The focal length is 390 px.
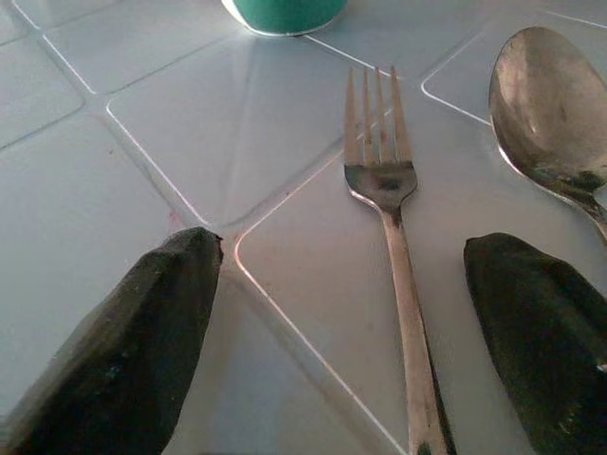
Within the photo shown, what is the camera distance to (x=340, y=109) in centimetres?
15.3

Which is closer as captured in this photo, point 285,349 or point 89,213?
point 285,349

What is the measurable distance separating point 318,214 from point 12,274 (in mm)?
91

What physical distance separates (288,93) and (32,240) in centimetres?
10.9

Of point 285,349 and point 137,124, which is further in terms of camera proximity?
point 137,124

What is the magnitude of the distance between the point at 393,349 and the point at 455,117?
9.7 cm

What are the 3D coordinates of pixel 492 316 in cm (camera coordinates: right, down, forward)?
(4.3, 2.1, 8.5)

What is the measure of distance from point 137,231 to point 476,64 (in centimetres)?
15.6

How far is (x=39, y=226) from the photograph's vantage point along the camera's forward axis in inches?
4.83

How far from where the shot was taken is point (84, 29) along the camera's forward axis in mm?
224

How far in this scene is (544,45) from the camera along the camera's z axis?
131mm

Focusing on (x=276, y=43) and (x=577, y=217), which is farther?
(x=276, y=43)

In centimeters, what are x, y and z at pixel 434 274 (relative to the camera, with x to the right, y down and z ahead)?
(3.5, 1.4, 10.2)

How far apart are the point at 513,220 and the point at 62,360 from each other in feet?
0.377

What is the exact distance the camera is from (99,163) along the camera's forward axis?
0.141m

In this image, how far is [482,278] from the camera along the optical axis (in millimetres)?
91

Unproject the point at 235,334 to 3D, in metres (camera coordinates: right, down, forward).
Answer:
(-0.017, 0.028, 0.095)

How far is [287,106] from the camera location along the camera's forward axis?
0.158 m

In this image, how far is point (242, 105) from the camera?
0.160 metres

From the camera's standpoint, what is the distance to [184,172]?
0.135 meters

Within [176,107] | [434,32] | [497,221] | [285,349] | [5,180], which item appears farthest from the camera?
[434,32]

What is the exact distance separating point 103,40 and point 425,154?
0.620 feet

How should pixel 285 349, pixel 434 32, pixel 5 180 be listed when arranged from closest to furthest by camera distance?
1. pixel 285 349
2. pixel 5 180
3. pixel 434 32
